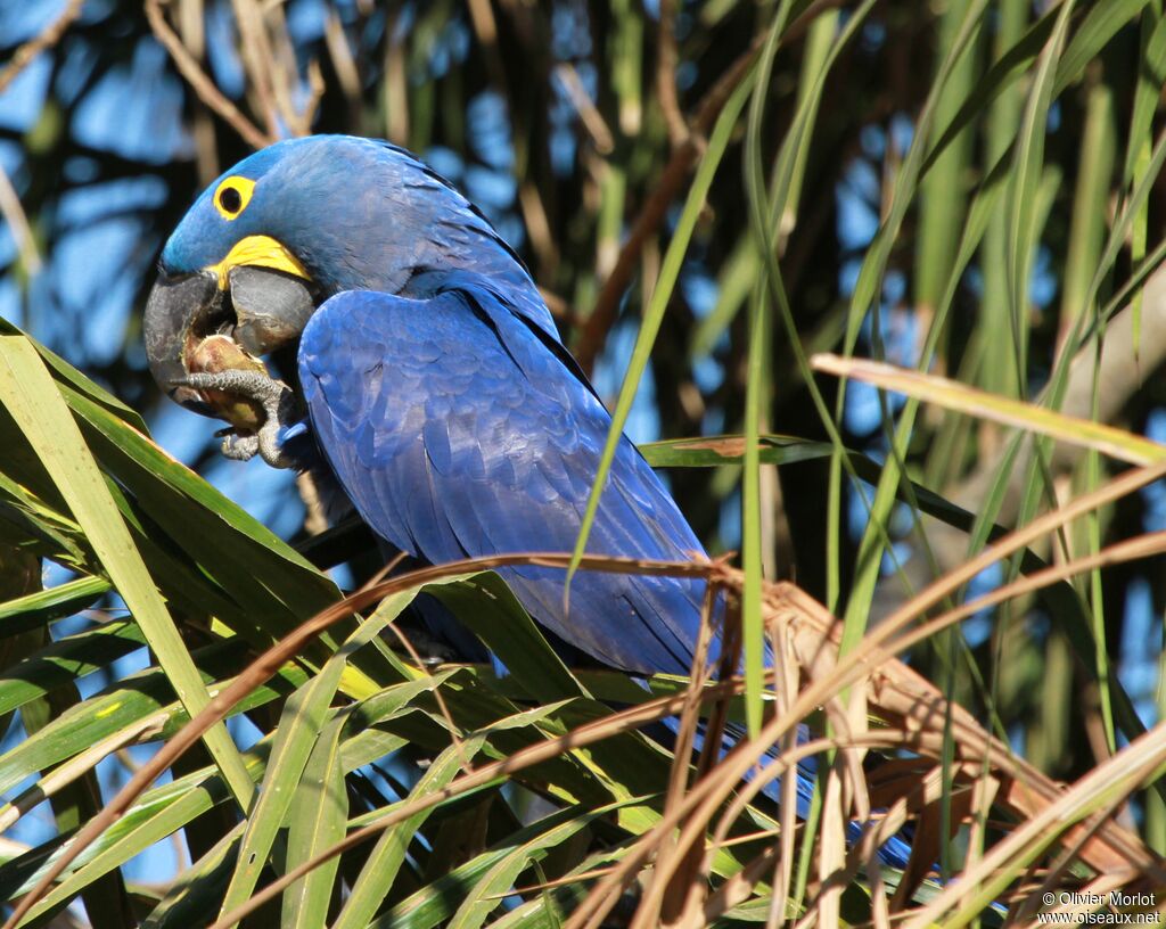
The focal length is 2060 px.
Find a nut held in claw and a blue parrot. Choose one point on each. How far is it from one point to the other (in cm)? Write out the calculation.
Nut held in claw: pixel (222, 400), depth ≈ 124.2 cm
Blue parrot: pixel (425, 386), depth ≈ 118.9 cm
Offset across the image ≈ 12.7 cm
Depth offset = 124.2 - 118.9 = 5.3 cm
Distance = √(offset across the image² + depth offset²) = √(12.7² + 5.3²) = 13.8 cm
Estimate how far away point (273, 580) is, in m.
0.862
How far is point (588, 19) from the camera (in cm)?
145.0
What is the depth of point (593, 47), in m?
1.450
